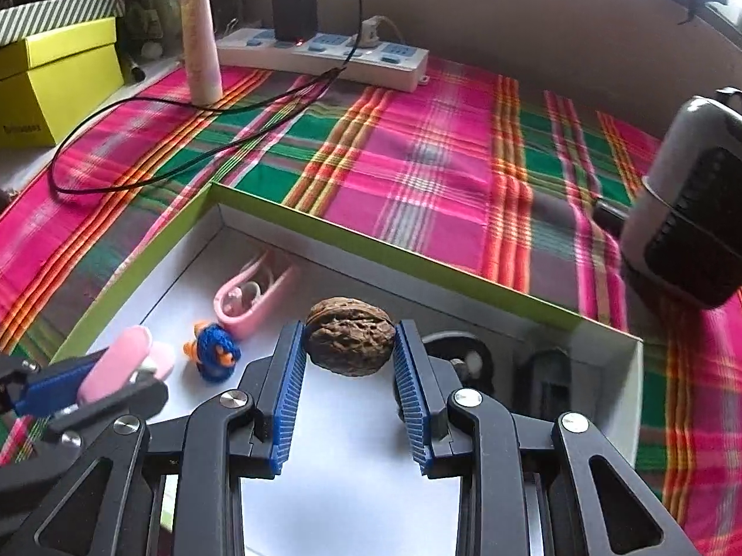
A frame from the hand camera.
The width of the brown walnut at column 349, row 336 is 2.8cm.
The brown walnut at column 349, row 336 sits 10.9cm from the camera.
